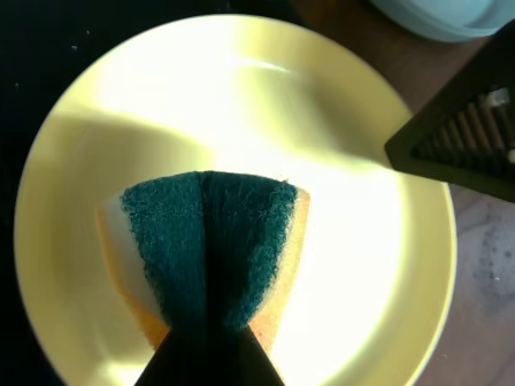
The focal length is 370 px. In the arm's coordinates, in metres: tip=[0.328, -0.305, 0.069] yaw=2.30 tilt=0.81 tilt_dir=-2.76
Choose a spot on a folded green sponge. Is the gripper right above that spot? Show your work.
Folded green sponge: pixel (208, 248)
Going straight down, the gripper lands at: (204, 339)
Error right in the picture: about -0.005 m
Error up in the picture: about 0.022 m
Picture right, in the arm's axes = (cos(yaw), sin(yaw)) = (cos(2.30), sin(2.30)) = (-0.666, 0.746)
Picture up, in the arm's axes = (-sin(yaw), cos(yaw)) = (-0.746, -0.666)
Move = error right * picture right + error up * picture up = -0.005 * (-0.666, 0.746) + 0.022 * (-0.746, -0.666) = (-0.013, -0.018) m
Target = tip + move = (0.328, -0.305) + (-0.013, -0.018) = (0.315, -0.323) m
Distance to move = sqrt((-0.013)^2 + (-0.018)^2) = 0.022 m
Lined up (within 0.02 m)? 0.022 >= 0.02, so no
